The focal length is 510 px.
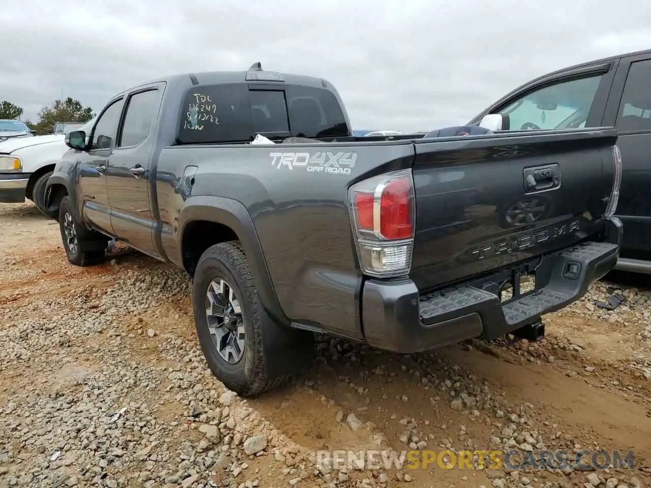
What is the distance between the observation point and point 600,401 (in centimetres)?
283

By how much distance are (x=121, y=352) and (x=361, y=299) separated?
2281 mm

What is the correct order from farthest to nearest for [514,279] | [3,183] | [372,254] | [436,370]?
[3,183], [436,370], [514,279], [372,254]

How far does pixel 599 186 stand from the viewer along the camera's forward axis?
282 centimetres

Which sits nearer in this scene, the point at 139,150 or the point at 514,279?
the point at 514,279

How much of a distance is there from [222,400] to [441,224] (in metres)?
1.66

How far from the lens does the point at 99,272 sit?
5.61 meters

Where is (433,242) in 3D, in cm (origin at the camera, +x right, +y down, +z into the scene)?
(44, -1, 212)

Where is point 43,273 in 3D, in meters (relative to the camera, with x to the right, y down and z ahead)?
(-3.11, 0.33, 5.67)

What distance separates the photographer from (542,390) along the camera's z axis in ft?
9.59

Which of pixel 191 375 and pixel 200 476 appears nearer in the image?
pixel 200 476

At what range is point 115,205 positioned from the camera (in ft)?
14.3

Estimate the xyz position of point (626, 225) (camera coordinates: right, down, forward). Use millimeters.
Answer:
(2400, -144, 4090)

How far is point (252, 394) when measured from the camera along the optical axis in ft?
9.26

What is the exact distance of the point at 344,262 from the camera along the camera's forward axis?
2.12 meters

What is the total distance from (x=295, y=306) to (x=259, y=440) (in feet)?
2.40

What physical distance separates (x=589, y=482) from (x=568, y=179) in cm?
142

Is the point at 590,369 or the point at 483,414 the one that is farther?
the point at 590,369

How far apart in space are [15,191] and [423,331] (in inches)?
339

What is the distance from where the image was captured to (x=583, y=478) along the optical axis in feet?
7.43

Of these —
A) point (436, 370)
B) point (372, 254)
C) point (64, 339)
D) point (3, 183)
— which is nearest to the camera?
point (372, 254)

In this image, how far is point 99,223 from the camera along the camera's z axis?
15.9 ft

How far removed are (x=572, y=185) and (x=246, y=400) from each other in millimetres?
2103
